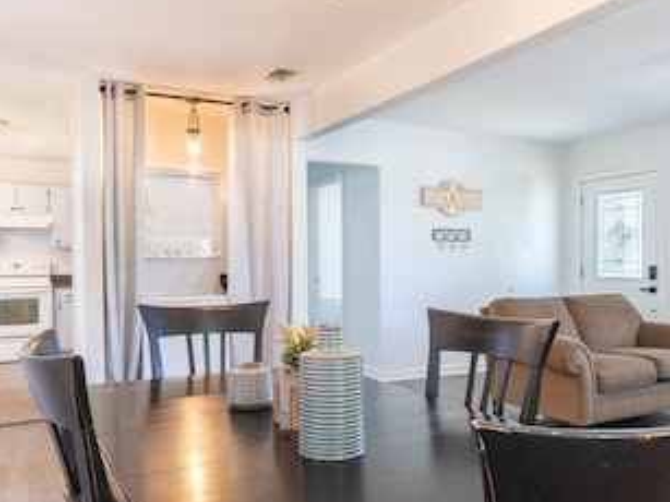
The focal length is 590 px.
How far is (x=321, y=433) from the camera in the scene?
1288 millimetres

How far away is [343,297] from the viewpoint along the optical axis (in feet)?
21.1

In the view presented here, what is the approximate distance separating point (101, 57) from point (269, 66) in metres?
1.10

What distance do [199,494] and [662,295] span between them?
20.1ft

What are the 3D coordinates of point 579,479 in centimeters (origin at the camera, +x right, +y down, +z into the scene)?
(24, 22, 57)

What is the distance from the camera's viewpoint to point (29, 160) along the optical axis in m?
7.63

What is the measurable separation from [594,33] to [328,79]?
1857mm

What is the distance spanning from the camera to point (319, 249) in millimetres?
7515

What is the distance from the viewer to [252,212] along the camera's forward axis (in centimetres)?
474

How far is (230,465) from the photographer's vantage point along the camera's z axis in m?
1.25

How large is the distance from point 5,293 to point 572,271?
668cm

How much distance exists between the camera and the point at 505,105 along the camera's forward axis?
17.5ft

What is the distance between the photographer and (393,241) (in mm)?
5948

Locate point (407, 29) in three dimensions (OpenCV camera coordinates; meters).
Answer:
(0.43, -1.30, 3.52)

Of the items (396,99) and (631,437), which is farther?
(396,99)

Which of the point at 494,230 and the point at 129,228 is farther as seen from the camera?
the point at 494,230

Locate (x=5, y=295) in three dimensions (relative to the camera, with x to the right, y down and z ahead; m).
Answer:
(-3.87, 0.53, 6.97)

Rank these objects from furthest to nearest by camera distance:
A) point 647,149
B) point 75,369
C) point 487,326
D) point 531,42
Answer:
point 647,149 → point 531,42 → point 487,326 → point 75,369

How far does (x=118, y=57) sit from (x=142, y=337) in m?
1.93

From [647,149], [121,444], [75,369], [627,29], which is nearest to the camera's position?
[75,369]

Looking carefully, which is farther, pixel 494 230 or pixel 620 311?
pixel 494 230

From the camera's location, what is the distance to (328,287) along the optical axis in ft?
24.0

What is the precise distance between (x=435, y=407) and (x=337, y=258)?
5.68 meters
